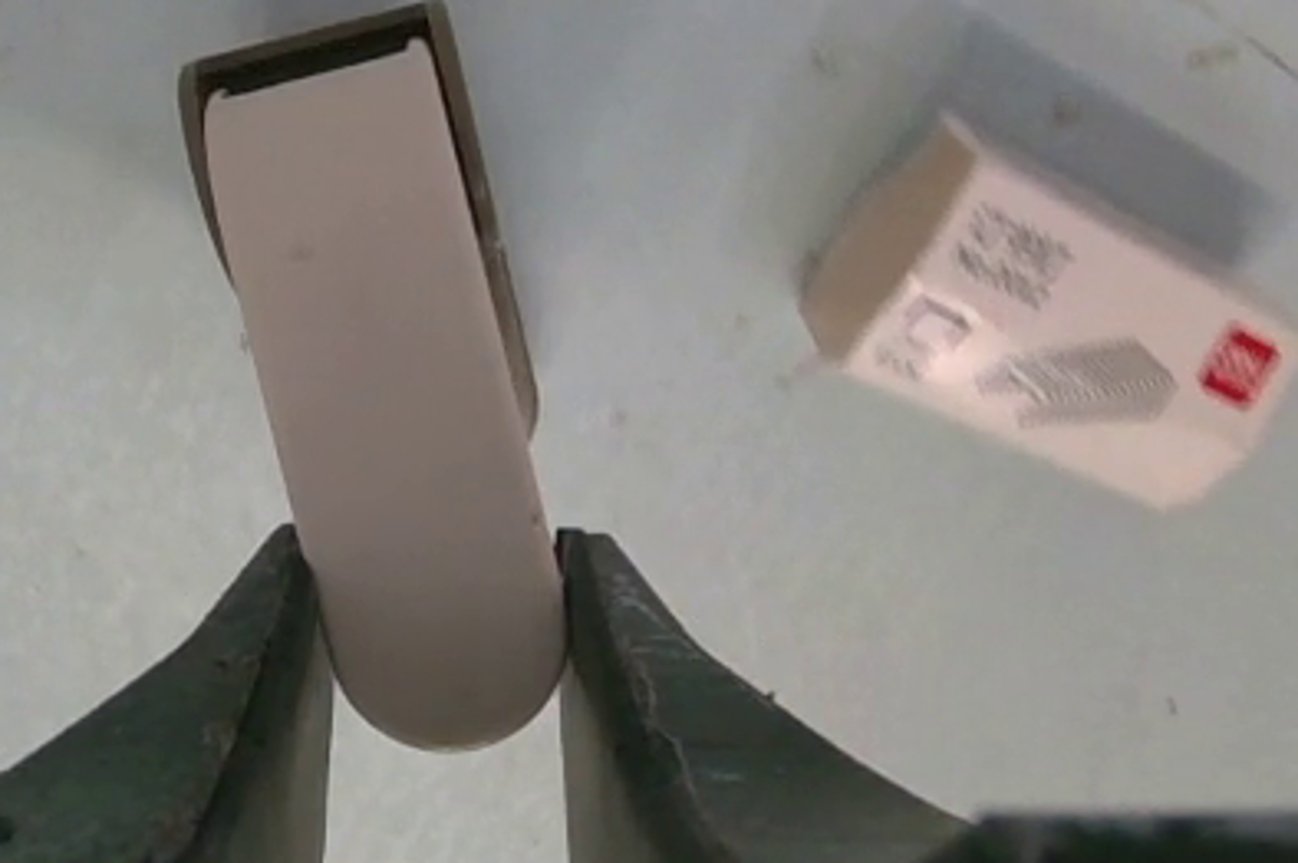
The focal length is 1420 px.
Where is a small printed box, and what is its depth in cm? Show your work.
Pixel: (1003, 304)
Edges: (850, 216), (1251, 451)
Apparent size = sqrt((1251 - 850)^2 + (451 - 216)^2) = 465 px
Real size: about 5.8 cm
Depth = focal length * real size / apparent size = 1420 * 5.8 / 465 = 17.7 cm
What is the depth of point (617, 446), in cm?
18.9
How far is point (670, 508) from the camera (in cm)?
19.4
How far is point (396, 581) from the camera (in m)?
0.124
